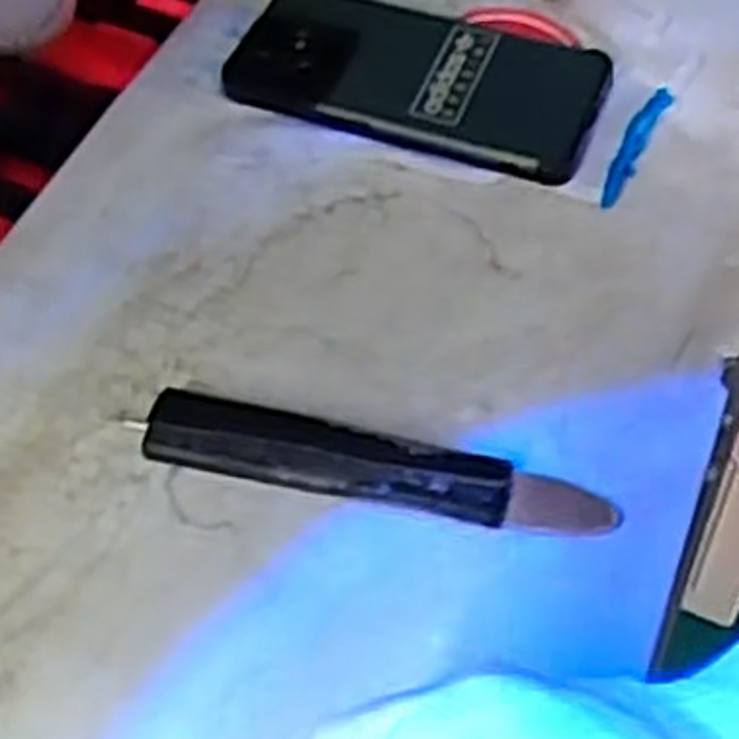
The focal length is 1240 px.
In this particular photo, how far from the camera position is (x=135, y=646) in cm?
42.4

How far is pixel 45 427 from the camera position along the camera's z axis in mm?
469

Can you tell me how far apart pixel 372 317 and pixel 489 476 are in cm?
9.2

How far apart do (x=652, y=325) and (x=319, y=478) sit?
148 millimetres

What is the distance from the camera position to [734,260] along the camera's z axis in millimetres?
504

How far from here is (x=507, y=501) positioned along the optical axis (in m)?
0.435

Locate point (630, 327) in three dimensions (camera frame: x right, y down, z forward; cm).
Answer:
(10.4, -1.7, 48.9)

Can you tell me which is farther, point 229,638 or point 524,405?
point 524,405

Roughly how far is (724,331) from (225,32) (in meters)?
0.274

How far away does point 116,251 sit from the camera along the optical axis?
0.519 m

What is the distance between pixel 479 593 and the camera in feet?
1.393

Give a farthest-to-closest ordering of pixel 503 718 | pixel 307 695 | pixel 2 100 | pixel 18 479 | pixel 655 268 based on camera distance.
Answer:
pixel 2 100
pixel 655 268
pixel 18 479
pixel 307 695
pixel 503 718

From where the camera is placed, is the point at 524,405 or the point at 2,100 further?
the point at 2,100

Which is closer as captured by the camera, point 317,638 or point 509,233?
point 317,638

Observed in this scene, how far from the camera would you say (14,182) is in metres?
0.602

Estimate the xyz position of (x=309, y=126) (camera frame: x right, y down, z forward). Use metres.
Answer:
(-0.026, -0.107, 0.542)

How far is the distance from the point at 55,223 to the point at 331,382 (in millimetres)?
142

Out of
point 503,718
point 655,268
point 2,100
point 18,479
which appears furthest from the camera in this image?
point 2,100

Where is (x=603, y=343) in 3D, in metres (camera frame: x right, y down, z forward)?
(0.092, -0.010, 0.486)

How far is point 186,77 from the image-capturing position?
56.2 centimetres

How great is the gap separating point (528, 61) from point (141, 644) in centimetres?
30.2

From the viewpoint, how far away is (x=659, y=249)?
51.1 centimetres

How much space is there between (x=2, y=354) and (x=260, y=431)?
11.0 cm
